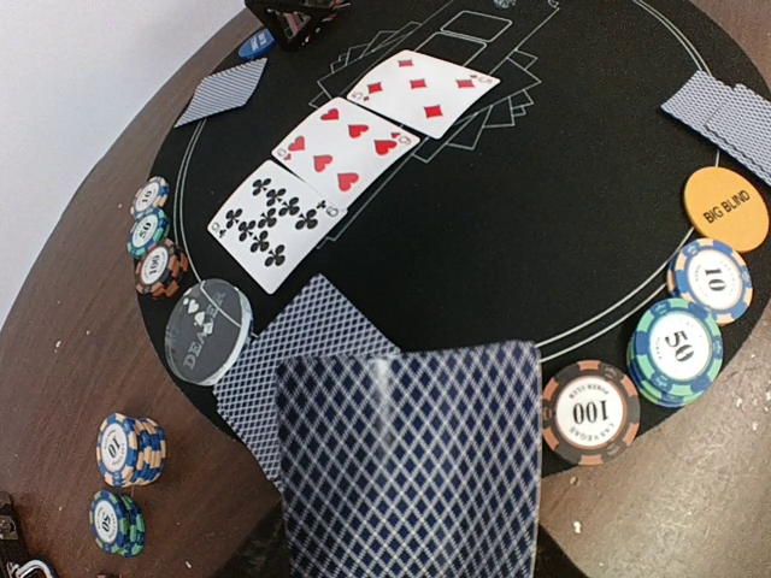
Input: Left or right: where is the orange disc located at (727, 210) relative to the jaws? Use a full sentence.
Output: Measured against the claw, the orange disc located at (727, 210) lies right.
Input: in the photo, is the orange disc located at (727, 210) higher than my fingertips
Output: Yes.
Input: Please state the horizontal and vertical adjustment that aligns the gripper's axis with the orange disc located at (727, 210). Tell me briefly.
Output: Go 0.157 metres right and 0.066 metres up.
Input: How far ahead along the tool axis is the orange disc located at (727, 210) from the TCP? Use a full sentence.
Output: The axial distance from the jaws to the orange disc located at (727, 210) is 0.090 metres.
